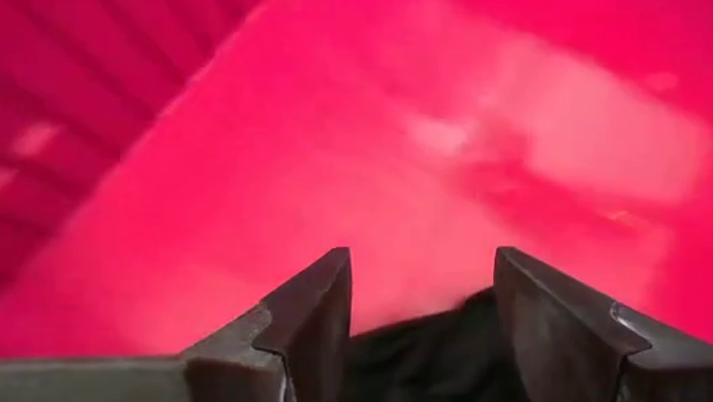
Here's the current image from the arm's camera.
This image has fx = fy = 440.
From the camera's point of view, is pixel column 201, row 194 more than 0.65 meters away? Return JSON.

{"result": false}

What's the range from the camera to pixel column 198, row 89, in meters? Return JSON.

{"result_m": 0.308}

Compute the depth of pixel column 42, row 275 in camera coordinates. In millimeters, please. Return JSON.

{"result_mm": 277}

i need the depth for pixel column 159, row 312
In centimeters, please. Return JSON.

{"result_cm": 26.3}

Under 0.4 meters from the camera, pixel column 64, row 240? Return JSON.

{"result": true}

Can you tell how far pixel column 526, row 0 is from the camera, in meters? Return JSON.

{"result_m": 0.305}

